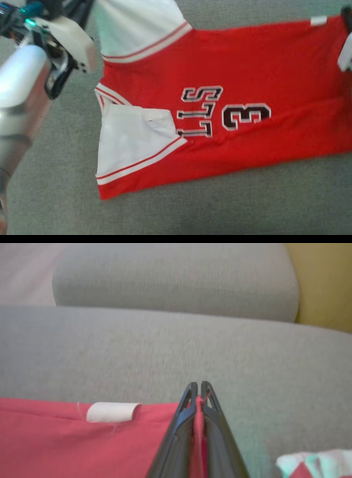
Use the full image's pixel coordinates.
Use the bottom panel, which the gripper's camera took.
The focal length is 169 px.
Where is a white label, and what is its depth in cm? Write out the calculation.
Location: (112, 411)
Edge pixels: (87, 412), (133, 412)
Span in pixels = 133 − 87 = 46 px
Actual span ≈ 3.8 cm
Distance from the camera = focal length × actual span ÷ span in pixels = 169 × 3.8 ÷ 46 = 14.0 cm
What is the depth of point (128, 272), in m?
0.325
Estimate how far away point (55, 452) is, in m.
0.117
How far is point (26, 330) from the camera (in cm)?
19.8
